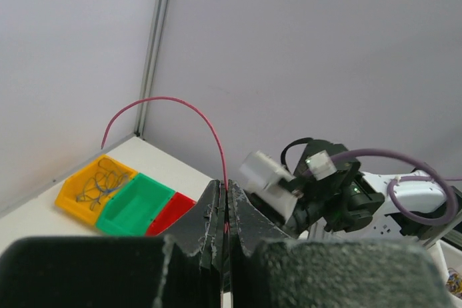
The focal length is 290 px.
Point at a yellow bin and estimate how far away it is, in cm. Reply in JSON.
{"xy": [91, 187], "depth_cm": 78.9}
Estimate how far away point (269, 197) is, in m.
0.33
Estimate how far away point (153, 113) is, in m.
1.03
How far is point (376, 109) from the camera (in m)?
0.78
